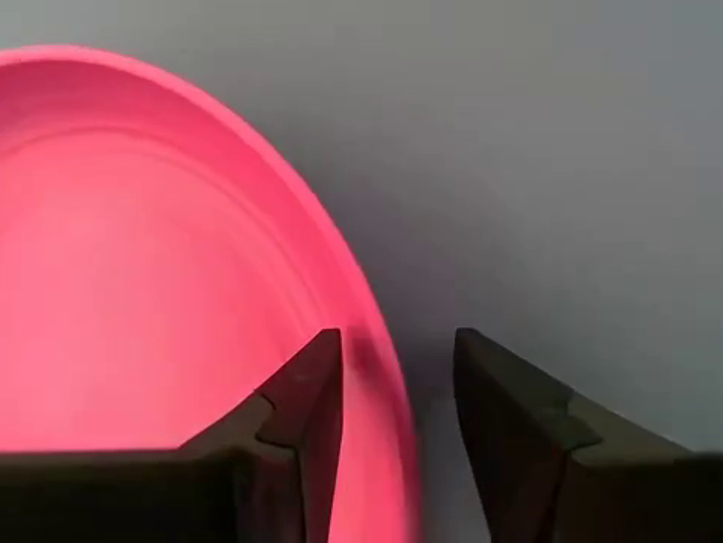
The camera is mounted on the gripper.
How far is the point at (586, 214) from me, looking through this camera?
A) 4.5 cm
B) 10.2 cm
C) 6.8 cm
B
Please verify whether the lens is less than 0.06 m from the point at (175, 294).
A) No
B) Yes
A
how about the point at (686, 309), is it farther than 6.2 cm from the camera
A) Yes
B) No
A
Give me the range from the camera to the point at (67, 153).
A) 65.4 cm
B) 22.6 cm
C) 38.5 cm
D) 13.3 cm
D
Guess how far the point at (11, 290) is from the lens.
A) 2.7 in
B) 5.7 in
B
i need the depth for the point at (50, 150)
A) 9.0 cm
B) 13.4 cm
B
